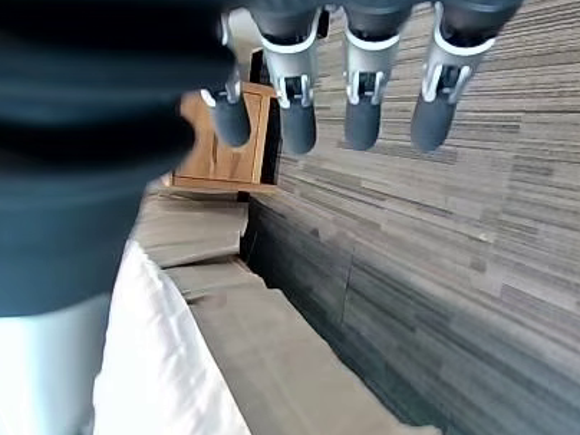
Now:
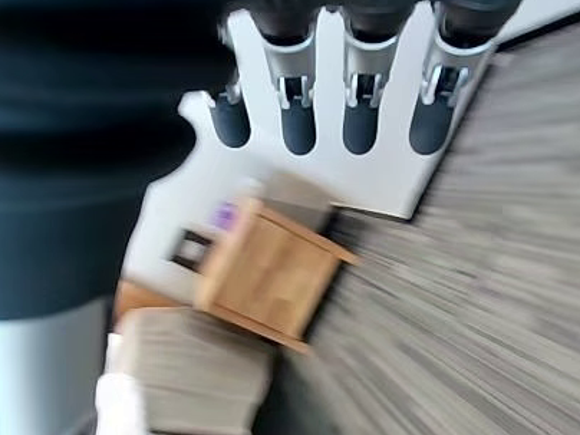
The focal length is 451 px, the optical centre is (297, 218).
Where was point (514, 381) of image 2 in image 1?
hidden
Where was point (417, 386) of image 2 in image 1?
[360, 166]
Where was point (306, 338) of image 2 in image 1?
[269, 179]
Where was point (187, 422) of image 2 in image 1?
[189, 256]
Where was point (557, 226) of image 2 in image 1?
out of view
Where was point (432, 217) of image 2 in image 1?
[337, 24]
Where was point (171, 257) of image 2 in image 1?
hidden
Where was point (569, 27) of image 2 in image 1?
out of view
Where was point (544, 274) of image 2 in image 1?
[426, 27]
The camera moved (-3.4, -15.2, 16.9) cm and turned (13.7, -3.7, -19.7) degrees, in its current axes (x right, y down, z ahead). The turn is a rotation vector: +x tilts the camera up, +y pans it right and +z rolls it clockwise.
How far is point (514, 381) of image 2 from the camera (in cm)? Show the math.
Match in image 1: hidden, so can't triangulate
Depth by eye ≈ 79.7 cm
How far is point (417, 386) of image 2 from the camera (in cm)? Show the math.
Match in image 1: (360, 166)
Lens distortion: small
With the camera's turn undone = (360, 166) rotated by (-13.7, 3.7, 19.7) degrees = (386, 302)
Disparity in y = 302 − 386 = -84 px
Pixels from centre = 302 − 218 = 84 px
Depth = (focal length × move down − pixels from centre × move ahead) ÷ disparity = (451 × (-15.2) − 84 × 16.9) ÷ (-84) = (-6855.2 − 1419.6) ÷ (-84) = -8274.8 ÷ (-84) = 98.5 cm
